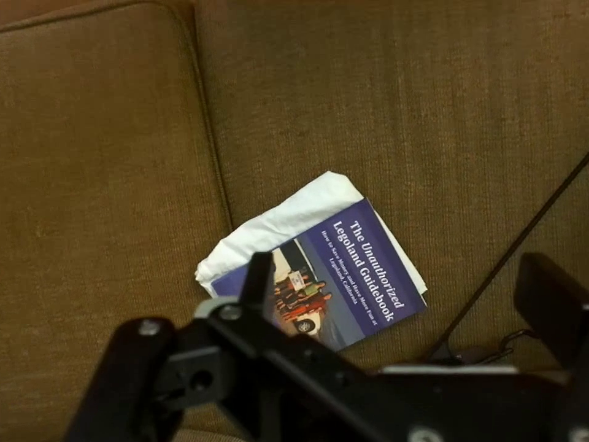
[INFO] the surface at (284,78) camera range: 22 inches
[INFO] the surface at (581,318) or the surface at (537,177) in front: the surface at (581,318)
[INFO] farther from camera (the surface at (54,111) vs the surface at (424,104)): the surface at (54,111)
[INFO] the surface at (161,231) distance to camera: 24 inches
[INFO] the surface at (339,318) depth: 22 inches
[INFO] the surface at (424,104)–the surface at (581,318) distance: 18 inches
